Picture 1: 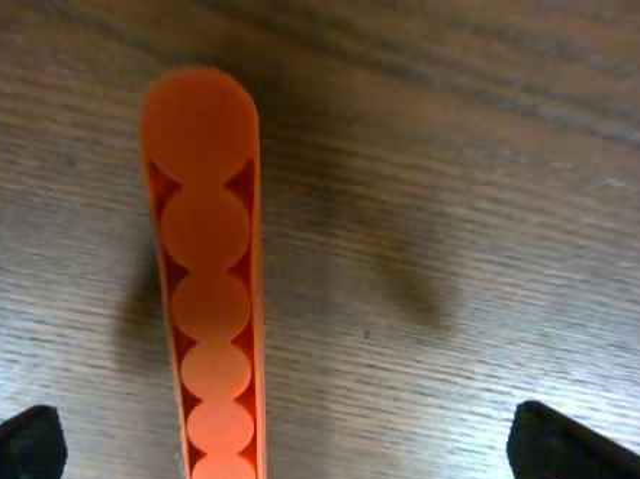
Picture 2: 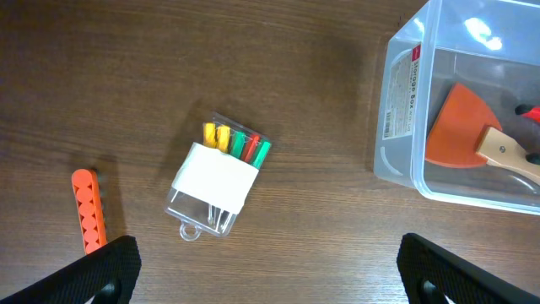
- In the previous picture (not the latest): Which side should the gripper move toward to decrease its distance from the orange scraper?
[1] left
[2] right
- [1] left
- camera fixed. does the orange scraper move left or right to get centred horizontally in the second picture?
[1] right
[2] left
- [2] left
